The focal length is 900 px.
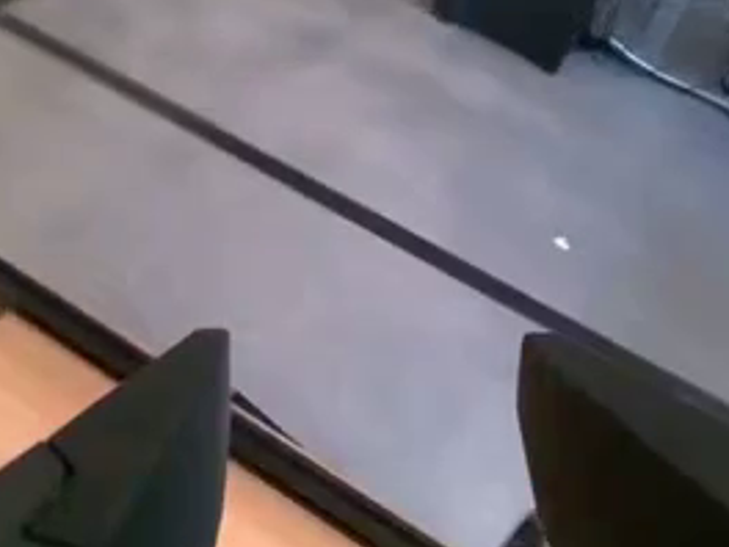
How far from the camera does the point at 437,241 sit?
6.995 ft

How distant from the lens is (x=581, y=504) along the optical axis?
0.305 ft

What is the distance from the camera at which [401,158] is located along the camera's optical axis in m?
2.325

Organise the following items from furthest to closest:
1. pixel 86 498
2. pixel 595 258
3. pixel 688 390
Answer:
pixel 595 258, pixel 688 390, pixel 86 498

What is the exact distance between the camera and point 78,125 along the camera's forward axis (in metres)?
2.053

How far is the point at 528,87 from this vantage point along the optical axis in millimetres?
2762

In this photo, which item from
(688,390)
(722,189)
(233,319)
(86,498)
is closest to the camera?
(86,498)

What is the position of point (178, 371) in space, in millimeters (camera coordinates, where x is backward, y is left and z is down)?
(-91, 19, 10)

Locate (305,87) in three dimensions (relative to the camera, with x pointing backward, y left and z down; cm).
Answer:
(-243.3, 16.6, -51.3)

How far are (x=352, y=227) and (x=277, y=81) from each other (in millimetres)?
580

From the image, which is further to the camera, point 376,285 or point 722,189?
point 722,189

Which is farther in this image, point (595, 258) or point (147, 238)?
point (595, 258)

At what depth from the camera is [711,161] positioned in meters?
2.749

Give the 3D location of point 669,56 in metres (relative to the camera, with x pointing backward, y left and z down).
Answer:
(-3.138, -1.049, -0.754)

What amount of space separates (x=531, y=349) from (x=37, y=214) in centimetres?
185.3

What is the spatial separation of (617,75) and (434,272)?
1315 mm

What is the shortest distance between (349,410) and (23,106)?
106.5cm

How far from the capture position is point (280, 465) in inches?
22.64

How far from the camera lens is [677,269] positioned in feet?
7.608

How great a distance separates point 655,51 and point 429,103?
3.101ft

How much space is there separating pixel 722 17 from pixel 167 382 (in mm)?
3765

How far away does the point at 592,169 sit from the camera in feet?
8.308

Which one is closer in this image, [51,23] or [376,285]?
[376,285]
